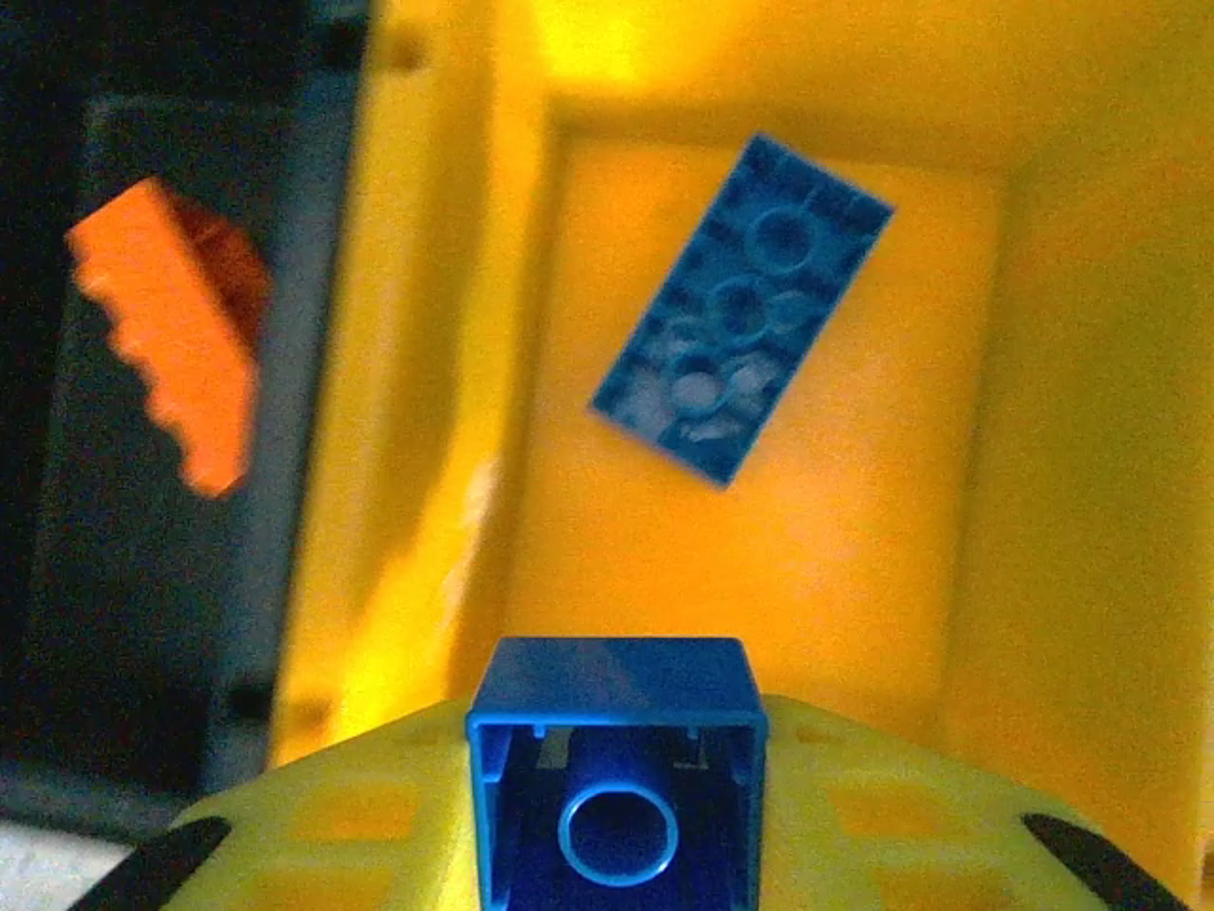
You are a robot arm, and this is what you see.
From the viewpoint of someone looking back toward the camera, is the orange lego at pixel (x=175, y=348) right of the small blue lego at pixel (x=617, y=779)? yes
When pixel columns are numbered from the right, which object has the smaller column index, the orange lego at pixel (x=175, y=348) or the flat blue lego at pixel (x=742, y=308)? the flat blue lego
